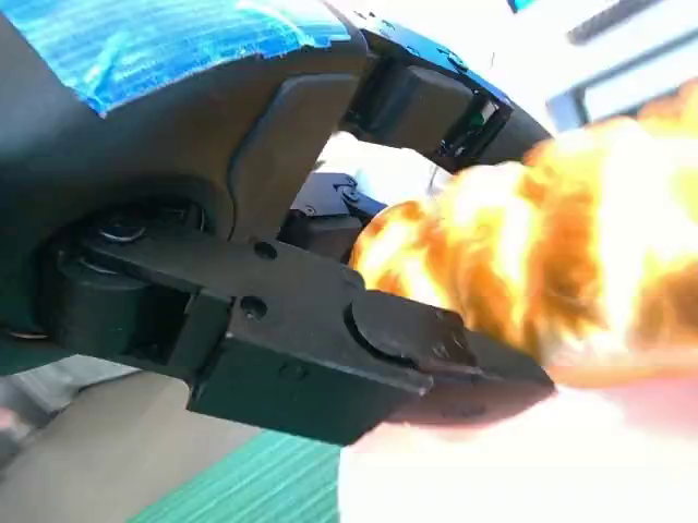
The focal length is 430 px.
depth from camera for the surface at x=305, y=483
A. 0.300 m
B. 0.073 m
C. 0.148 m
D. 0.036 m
A
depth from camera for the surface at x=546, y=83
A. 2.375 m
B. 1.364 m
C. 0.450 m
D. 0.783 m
D
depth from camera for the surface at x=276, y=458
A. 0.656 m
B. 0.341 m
B
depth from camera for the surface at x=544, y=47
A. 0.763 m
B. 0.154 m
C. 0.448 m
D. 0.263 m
A
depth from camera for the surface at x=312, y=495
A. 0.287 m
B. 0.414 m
A
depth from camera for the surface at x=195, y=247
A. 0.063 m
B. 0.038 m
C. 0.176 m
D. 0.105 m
A
